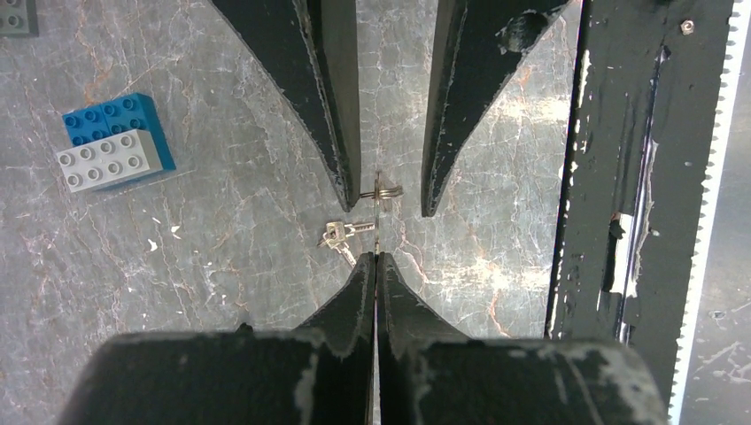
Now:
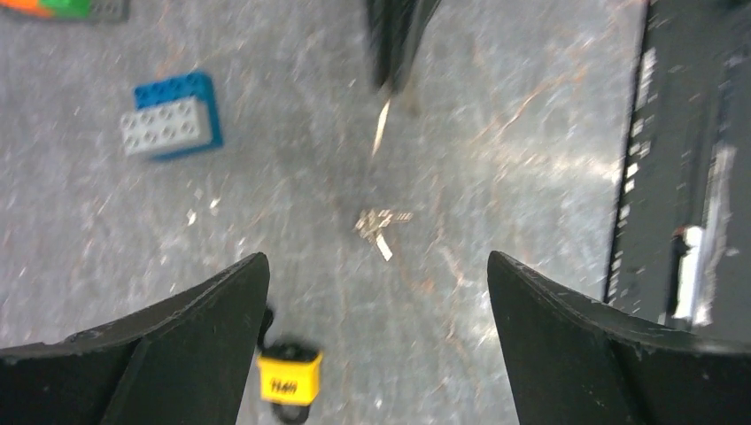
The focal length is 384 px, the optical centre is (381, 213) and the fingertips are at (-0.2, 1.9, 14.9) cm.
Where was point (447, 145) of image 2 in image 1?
[404, 154]
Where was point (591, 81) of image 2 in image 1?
[537, 80]
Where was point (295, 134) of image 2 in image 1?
[250, 151]
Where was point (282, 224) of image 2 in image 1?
[248, 243]
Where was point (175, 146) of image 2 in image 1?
[124, 179]
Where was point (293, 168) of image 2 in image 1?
[253, 187]
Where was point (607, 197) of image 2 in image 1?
[553, 193]
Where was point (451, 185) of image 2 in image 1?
[410, 192]
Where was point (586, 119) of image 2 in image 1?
[533, 120]
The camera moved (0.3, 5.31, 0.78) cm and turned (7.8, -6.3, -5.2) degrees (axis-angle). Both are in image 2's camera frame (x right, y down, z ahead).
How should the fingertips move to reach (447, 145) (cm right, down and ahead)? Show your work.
Match in image 1: (404, 154)
Lens distortion: small
Corrected for the turn = (404, 154) rotated by (-7.8, 6.3, 5.2) degrees = (449, 211)
Disparity in y = 211 - 145 = 66 px
Pixels from centre = 211 - 213 = -2 px
Depth = (focal length · move down - pixels from centre · move ahead) / disparity = (384 · 5.31 - (-2) · 0.78) / 66 = (2039.04 - (-1.56)) / 66 = 2040.6 / 66 = 30.9 cm
Right of the camera = (x - centre x) · depth / focal length = (447 - 381) · 30.9 / 384 = 5.3 cm
Down from the camera = (y - centre y) · depth / focal length = (145 - 213) · 30.9 / 384 = -5.5 cm
From the fingertips = (right, down, depth) - fingertips = (5.3, -5.5, 30.9) - (-0.2, 1.9, 14.9) = (5.5, -7.4, 16.0) cm
Would the fingertips close on that exact spot? no
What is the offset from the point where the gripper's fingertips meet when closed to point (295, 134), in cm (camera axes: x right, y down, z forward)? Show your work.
Match in image 1: (250, 151)
Lens distortion: small
Corrected for the turn = (250, 151) rotated by (-7.8, 6.3, 5.2) degrees = (301, 196)
Disparity in y = 196 - 134 = 62 px
Pixels from centre = 196 - 213 = -17 px
Depth = (focal length · move down - pixels from centre · move ahead) / disparity = (384 · 5.31 - (-17) · 0.78) / 62 = (2039.04 - (-13.26)) / 62 = 2052.3 / 62 = 33.1 cm
Right of the camera = (x - centre x) · depth / focal length = (295 - 381) · 33.1 / 384 = -7.4 cm
Down from the camera = (y - centre y) · depth / focal length = (134 - 213) · 33.1 / 384 = -6.8 cm
From the fingertips = (right, down, depth) - fingertips = (-7.4, -6.8, 33.1) - (-0.2, 1.9, 14.9) = (-7.2, -8.7, 18.2) cm
Would the fingertips close on that exact spot? no
